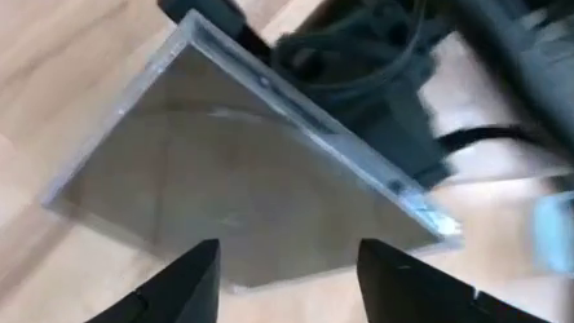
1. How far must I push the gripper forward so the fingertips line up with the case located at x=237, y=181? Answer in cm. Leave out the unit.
5.9
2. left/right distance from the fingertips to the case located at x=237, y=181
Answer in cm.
left 1.6
